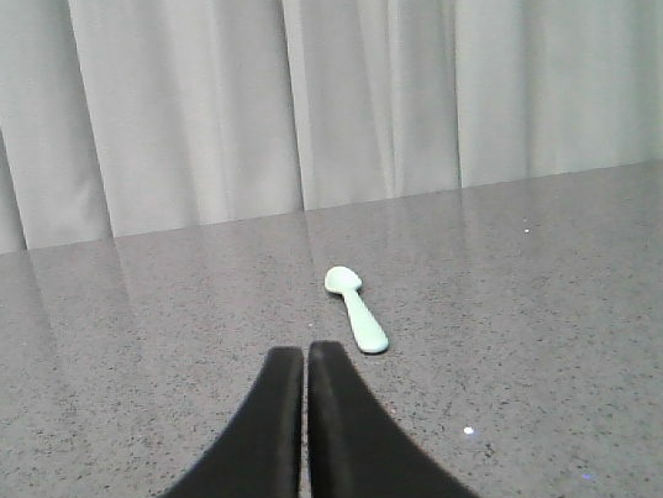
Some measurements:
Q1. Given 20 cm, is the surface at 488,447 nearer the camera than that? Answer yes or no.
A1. no

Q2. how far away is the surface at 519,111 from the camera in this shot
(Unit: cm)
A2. Approximately 86.1 cm.

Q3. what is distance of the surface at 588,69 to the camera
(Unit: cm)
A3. That's 87.7 cm.

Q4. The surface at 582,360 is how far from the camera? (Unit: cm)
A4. 40.1 cm, roughly.

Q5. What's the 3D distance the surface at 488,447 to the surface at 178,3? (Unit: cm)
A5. 68.6 cm

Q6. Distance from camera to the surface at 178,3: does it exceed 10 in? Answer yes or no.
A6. yes

